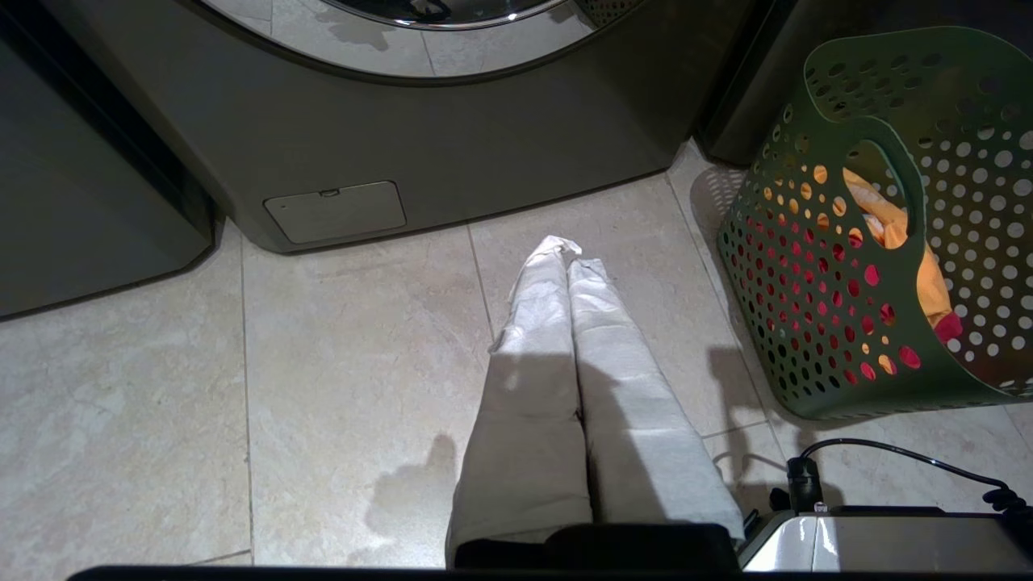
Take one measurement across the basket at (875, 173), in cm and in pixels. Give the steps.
Physical size ≈ 40.4 cm
Edge pixels: (875, 35), (875, 415)
Size in pixels = 415 − 35 = 380 px
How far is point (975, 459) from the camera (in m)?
0.68
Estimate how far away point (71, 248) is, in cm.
62.0
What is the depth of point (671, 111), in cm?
69.2
